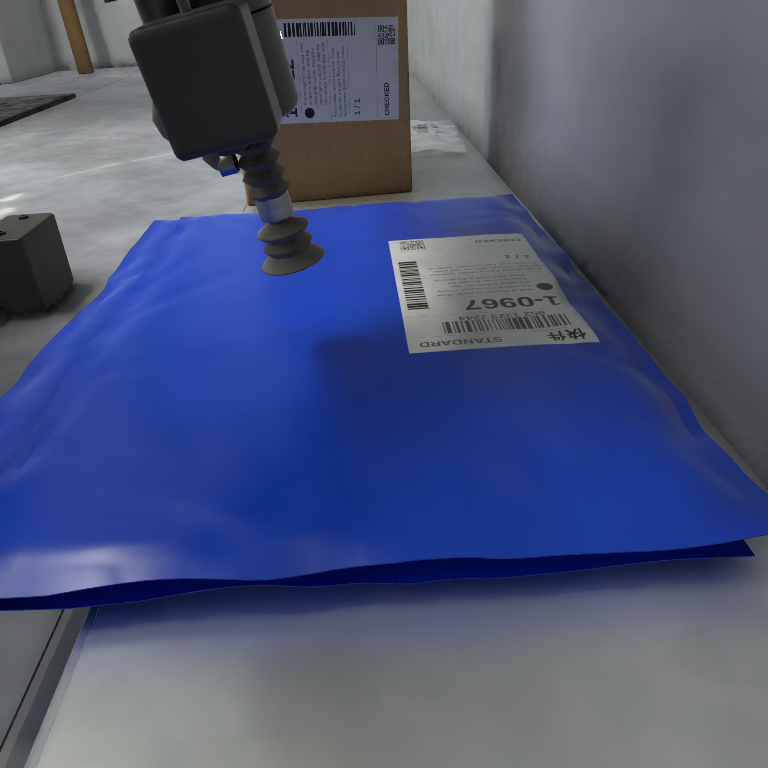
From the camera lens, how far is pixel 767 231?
0.673 ft

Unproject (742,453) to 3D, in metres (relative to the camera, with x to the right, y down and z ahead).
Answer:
(0.122, 0.024, 0.228)

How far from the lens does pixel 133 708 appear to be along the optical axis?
16.0 cm

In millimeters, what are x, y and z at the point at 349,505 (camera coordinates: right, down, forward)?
(-10, 35, 191)

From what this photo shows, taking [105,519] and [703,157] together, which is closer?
[105,519]

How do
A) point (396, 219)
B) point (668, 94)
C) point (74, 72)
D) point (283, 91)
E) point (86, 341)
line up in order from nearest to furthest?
1. point (283, 91)
2. point (668, 94)
3. point (86, 341)
4. point (396, 219)
5. point (74, 72)

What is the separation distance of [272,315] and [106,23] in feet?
9.127

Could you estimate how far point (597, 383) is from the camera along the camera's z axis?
0.240 metres

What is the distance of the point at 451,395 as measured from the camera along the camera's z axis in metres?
0.238

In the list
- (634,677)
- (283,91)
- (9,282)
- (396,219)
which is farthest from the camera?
(9,282)

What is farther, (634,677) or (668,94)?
(668,94)

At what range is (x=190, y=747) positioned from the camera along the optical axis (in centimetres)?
15.1

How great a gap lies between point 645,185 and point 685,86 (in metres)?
0.047

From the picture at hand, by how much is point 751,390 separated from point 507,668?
0.412ft

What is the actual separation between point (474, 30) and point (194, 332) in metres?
0.503

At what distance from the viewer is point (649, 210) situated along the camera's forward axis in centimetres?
28.7

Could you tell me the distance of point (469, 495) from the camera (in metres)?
0.190

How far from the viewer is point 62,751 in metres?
0.152

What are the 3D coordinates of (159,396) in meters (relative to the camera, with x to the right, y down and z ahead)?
(-0.083, 0.005, 0.248)

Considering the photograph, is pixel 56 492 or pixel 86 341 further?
pixel 86 341

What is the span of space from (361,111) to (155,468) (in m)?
0.390

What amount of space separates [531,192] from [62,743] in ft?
1.410

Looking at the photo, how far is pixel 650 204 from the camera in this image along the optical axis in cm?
28.5
